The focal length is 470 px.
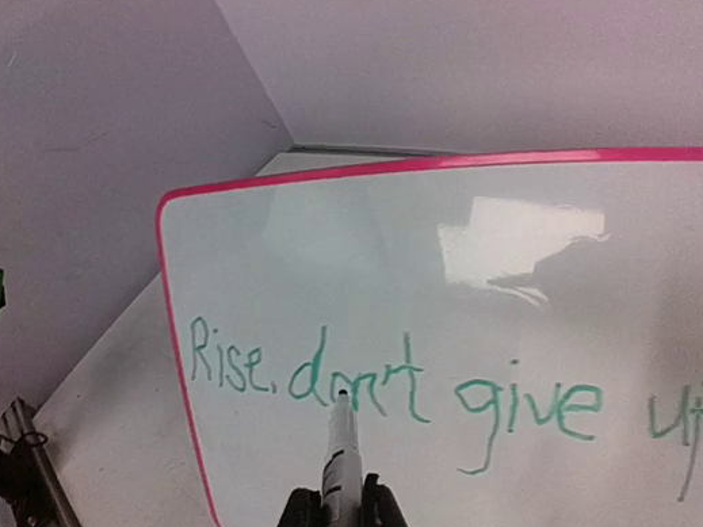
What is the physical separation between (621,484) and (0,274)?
1.291 ft

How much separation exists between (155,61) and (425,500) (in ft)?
2.665

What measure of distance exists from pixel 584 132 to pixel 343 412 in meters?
0.552

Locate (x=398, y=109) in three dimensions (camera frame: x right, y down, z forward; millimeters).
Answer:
(77, -250, 728)

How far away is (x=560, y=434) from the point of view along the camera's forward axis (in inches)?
7.27

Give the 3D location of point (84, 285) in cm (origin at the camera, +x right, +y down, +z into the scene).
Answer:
(-46.4, 3.6, 72.4)

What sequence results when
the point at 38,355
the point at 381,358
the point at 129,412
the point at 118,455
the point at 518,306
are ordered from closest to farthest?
the point at 518,306 → the point at 381,358 → the point at 118,455 → the point at 129,412 → the point at 38,355

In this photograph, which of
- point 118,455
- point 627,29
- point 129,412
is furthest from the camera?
point 129,412

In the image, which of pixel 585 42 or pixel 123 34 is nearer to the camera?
pixel 585 42

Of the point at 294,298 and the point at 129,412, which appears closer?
the point at 294,298

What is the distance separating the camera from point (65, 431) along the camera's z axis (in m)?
0.584

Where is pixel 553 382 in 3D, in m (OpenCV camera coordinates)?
(0.086, 0.050, 0.182)

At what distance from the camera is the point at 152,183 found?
79.1 centimetres

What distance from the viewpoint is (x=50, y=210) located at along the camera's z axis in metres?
0.656

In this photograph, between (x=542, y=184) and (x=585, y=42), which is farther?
(x=585, y=42)

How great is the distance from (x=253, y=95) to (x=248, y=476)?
81.1 cm

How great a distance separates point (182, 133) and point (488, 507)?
2.655 ft

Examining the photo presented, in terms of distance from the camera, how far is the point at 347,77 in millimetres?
743

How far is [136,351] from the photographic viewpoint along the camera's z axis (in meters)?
0.648

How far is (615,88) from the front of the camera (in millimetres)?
465

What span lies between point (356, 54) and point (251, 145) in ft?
1.127

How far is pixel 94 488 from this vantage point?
483 millimetres

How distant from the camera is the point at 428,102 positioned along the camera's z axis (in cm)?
67.6
